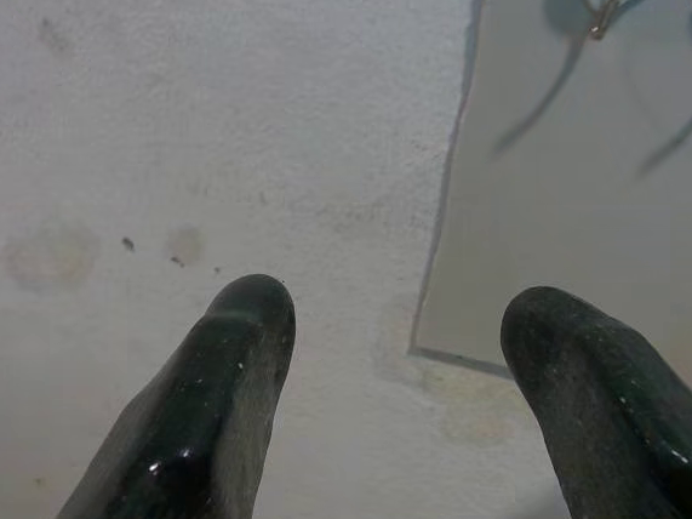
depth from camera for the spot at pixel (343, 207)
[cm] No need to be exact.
From the viewpoint of this photo, the spot at pixel (343, 207) is 28 centimeters away.
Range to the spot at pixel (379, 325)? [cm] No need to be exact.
The camera is separated from the spot at pixel (379, 325) by 29 centimeters.
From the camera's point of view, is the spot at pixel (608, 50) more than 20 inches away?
no
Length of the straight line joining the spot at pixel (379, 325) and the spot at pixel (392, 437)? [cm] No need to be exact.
Straight-line distance, the spot at pixel (379, 325) to the spot at pixel (392, 437): 8 centimeters.
